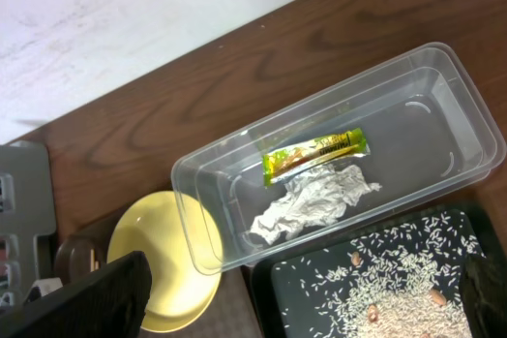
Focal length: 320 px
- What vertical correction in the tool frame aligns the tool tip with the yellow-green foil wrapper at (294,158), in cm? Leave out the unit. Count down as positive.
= 8.5
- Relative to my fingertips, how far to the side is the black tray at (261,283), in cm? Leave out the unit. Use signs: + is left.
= 5.2
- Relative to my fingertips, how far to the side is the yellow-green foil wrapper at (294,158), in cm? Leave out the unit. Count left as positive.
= 1.0
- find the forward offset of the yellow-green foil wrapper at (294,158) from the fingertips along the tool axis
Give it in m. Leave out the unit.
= 0.290
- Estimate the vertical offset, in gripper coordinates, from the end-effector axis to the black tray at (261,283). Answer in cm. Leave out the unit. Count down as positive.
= 23.3
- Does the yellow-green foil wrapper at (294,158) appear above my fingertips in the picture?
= yes
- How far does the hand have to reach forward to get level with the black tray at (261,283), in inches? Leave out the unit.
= 9.1
